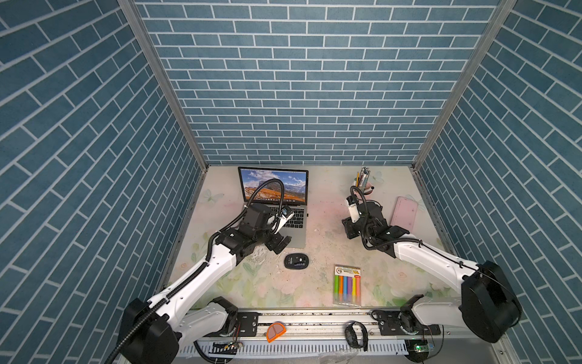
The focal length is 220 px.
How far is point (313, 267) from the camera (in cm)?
88.4
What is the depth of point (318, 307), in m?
0.798
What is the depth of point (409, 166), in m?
1.251
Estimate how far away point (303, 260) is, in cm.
86.5
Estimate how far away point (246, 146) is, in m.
1.184
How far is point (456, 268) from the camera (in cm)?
47.1
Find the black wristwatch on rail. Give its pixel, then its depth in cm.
(357, 328), 74.8 cm
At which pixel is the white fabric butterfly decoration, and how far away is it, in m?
(208, 197), 1.099 m
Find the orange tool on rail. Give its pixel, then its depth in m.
(275, 330), 0.714 m
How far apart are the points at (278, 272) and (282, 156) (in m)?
0.612
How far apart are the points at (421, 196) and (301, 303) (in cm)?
78.3
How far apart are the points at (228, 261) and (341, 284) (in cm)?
48.4
